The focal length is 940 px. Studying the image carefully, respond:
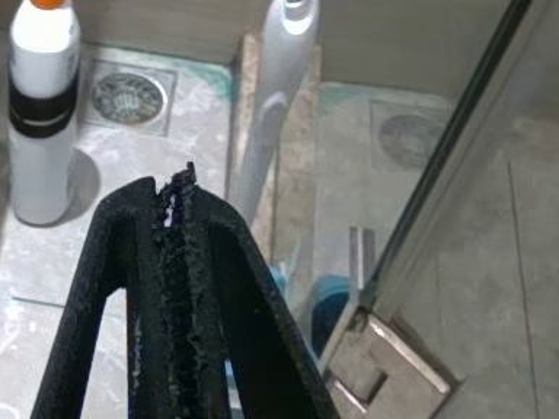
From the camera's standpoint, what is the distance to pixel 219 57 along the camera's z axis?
104.2cm

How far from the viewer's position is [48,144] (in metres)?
0.78

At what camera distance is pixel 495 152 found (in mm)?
405

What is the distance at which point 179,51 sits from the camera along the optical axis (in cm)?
103.7

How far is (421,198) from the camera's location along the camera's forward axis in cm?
44.5

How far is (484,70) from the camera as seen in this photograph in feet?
1.28

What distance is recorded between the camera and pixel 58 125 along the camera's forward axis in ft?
2.53

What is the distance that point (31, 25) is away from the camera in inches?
28.09

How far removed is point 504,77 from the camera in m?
0.39
